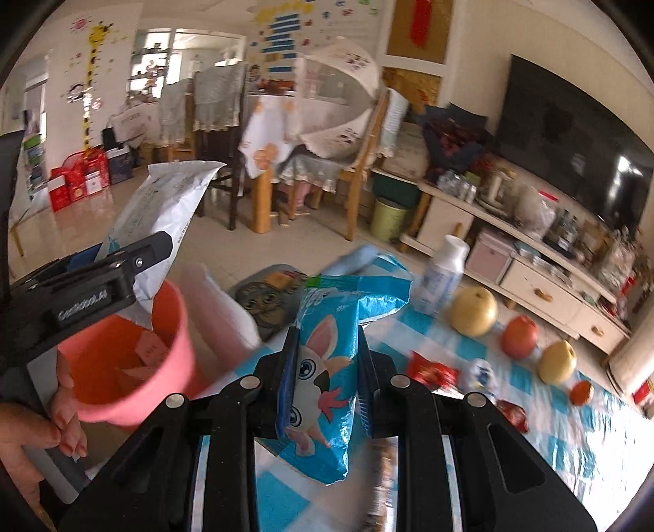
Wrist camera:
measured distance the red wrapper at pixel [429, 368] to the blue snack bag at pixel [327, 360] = 9.5 in.
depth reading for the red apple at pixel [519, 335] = 12.6 in.
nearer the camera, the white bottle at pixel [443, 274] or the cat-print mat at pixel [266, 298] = The white bottle.
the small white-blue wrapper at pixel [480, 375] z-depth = 11.3 in.
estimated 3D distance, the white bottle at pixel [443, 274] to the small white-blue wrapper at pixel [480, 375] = 6.4 in.
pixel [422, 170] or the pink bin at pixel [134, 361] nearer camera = The pink bin at pixel [134, 361].
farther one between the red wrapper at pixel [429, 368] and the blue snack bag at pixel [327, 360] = The red wrapper.
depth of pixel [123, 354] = 11.6 in.
